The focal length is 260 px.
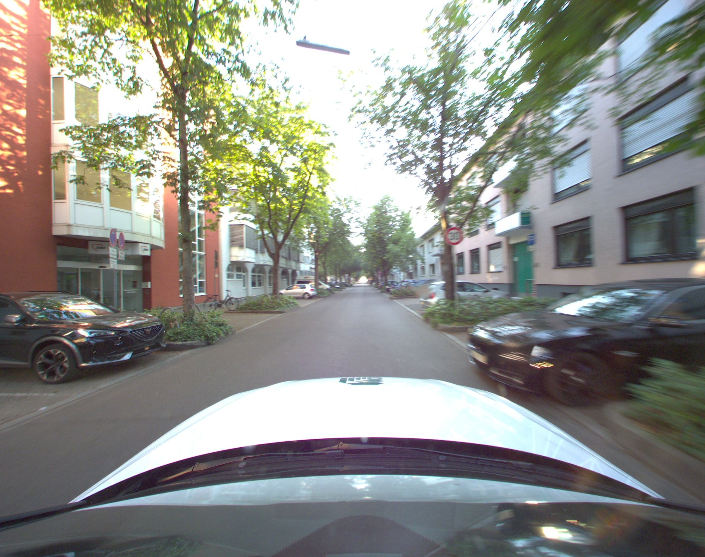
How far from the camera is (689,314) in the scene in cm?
350

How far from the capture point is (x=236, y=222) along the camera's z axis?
21.3 metres

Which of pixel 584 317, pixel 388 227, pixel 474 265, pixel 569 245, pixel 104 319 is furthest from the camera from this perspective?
pixel 388 227

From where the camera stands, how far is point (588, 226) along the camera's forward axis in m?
10.5

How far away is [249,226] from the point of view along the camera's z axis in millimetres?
22162

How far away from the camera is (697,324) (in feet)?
10.3

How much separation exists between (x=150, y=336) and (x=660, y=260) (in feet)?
44.8

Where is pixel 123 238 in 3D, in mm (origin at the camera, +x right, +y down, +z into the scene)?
(-8059, -1307, 9090)

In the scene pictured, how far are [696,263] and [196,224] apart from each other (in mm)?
22935

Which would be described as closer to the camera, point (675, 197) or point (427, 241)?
point (675, 197)

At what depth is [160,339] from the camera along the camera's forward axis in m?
5.66

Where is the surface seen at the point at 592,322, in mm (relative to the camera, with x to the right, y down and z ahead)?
(3010, 573, 3371)

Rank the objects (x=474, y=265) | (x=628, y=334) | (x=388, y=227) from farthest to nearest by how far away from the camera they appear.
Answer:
(x=388, y=227)
(x=474, y=265)
(x=628, y=334)

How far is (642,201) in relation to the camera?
28.0 feet

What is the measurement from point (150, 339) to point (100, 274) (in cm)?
1270

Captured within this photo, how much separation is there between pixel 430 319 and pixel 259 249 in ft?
64.7

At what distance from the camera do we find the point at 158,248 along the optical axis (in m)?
13.3

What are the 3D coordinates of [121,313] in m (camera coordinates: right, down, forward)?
(-5.27, 0.81, 5.90)

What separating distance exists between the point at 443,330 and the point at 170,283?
599 inches

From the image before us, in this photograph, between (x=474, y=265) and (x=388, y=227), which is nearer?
(x=474, y=265)

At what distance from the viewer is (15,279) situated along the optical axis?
8.41m

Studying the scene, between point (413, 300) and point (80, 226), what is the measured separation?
17363 mm

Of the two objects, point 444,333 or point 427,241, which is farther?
point 427,241
